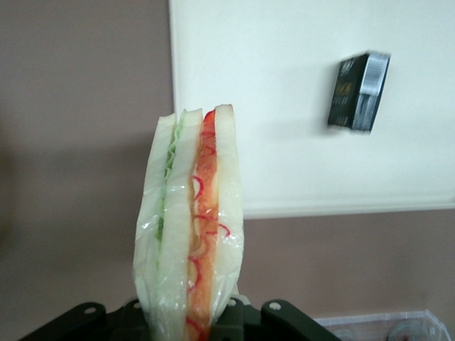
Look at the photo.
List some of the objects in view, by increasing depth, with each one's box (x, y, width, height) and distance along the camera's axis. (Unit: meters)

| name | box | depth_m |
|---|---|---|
| small black box | [328, 52, 62, 79] | 0.259 |
| clear plastic container | [316, 310, 135, 31] | 0.406 |

